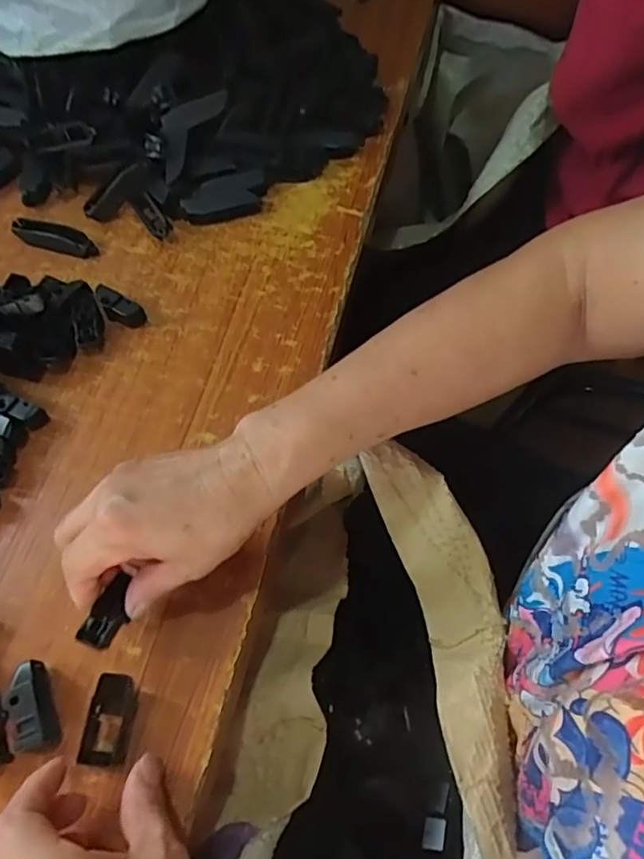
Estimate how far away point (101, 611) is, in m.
0.35
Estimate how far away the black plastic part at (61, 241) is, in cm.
50.8
